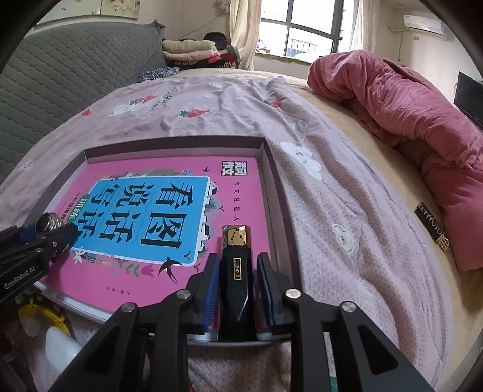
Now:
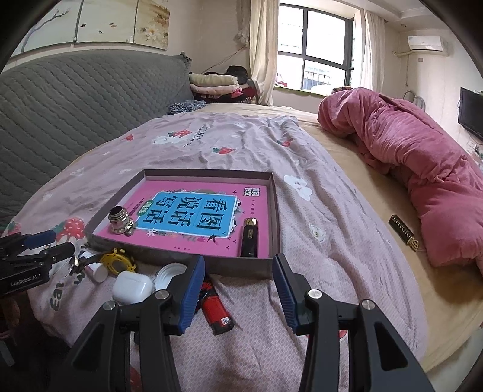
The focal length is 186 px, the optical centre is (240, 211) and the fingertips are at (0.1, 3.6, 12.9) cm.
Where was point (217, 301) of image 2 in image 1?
out of view
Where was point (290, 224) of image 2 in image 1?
[305, 228]
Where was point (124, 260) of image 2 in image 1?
[46, 312]
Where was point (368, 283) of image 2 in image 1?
[411, 315]
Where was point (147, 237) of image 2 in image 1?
[73, 265]
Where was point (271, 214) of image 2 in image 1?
[270, 208]
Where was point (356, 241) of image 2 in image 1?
[393, 248]
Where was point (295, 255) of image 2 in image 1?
[322, 294]
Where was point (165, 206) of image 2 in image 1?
[101, 204]
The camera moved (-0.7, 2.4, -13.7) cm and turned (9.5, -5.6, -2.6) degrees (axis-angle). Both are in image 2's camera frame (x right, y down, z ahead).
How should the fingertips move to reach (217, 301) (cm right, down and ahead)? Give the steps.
In image 1: out of view, so can't triangulate
Depth ≈ 19.1 cm
Right of the camera ≈ -2.6 cm
Down from the camera ≈ 10.2 cm
Offset = (right, down, depth) − fingertips = (-2.6, 10.2, 19.1) − (0.1, 3.6, 12.9) = (-2.7, 6.6, 6.2) cm
Between the fingers? no
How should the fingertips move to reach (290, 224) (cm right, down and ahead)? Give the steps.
In image 1: (305, 228)
Lens distortion: small
With the camera's turn undone = (305, 228) rotated by (-9.5, 5.6, 2.6) degrees = (327, 265)
Parallax in y = 265 − 224 = 41 px
Pixels from centre = 265 − 211 = 54 px
Depth = (focal length × move down − pixels from centre × move ahead) / parallax = (186 × 2.4 − 54 × (-13.7)) / 41 = (446.4 − (-739.8)) / 41 = 1186.2 / 41 = 28.9 cm
Right of the camera ≈ 8.1 cm
Down from the camera ≈ 2.2 cm
Offset = (right, down, depth) − fingertips = (8.1, 2.2, 28.9) − (0.1, 3.6, 12.9) = (8.0, -1.4, 16.0) cm
Between the fingers? no
